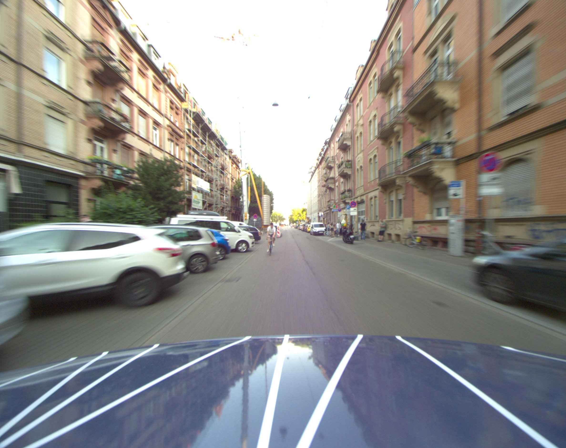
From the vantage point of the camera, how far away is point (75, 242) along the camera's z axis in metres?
3.85

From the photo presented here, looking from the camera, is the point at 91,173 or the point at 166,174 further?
the point at 166,174

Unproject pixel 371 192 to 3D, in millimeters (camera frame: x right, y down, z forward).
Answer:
(8066, -2894, 19516)

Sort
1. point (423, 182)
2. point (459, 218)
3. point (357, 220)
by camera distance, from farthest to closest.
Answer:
point (357, 220) > point (423, 182) > point (459, 218)

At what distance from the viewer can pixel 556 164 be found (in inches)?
236

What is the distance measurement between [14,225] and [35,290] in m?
10.5

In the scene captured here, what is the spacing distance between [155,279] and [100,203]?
11820 millimetres

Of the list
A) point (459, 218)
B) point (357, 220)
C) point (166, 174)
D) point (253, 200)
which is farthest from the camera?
point (253, 200)

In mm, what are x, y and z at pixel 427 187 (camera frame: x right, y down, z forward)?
(7756, -1974, 11471)

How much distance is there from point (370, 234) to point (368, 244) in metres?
4.10

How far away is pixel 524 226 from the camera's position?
6.83 meters

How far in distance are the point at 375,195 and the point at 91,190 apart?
20.5 metres

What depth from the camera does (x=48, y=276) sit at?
11.6 feet

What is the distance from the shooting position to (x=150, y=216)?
15277 millimetres

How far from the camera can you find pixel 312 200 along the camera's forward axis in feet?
221

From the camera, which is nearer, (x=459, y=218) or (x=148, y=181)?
(x=459, y=218)

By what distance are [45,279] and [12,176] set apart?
1077 cm

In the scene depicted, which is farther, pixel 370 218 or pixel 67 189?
pixel 370 218

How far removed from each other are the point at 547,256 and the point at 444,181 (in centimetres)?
762

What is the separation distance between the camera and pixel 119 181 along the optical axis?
596 inches

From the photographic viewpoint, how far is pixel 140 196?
49.8 feet

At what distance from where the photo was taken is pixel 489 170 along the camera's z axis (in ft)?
20.2

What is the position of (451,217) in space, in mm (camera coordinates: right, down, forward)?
(7782, -297, 9817)
